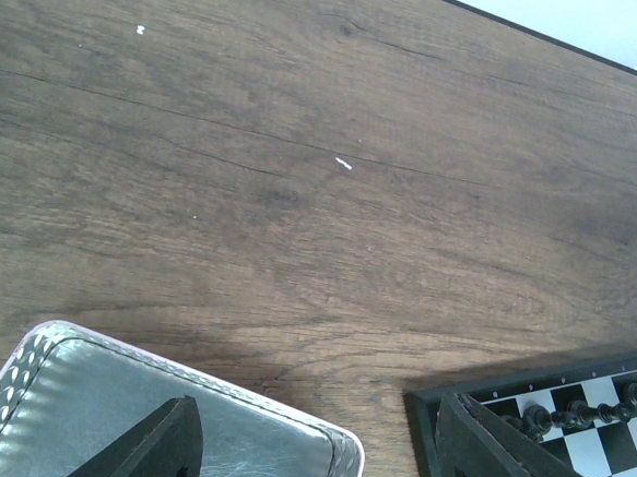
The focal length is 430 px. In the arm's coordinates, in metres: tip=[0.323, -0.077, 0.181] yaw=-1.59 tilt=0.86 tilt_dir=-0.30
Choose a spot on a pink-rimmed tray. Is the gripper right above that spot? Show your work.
Pink-rimmed tray: pixel (250, 456)
Spot straight below the gripper: (230, 432)
Offset right in the image: about 0.012 m
Offset up in the image: about -0.013 m
Image right, in the arm's axes = (cos(yaw), sin(yaw)) = (cos(-1.59), sin(-1.59)) = (-0.019, -1.000)
Image up, in the arm's axes = (-sin(yaw), cos(yaw)) = (1.000, -0.019)
Move = offset right * image right + offset up * image up = 0.012 * (-0.019, -1.000) + (-0.013) * (1.000, -0.019) = (-0.013, -0.012) m
Goal = tip + move = (0.323, -0.077) + (-0.013, -0.012) = (0.310, -0.089) m
Length of the move = sqrt((-0.013)^2 + (-0.012)^2) = 0.018 m
Lined up (within 0.02 m)? 0.018 < 0.02, so yes
